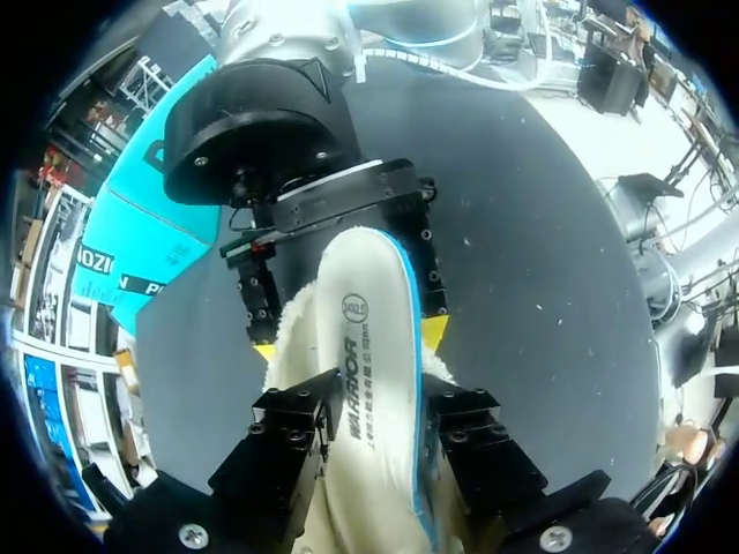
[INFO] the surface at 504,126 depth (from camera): 173mm
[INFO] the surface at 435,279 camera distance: 115mm
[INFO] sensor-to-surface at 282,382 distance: 112mm
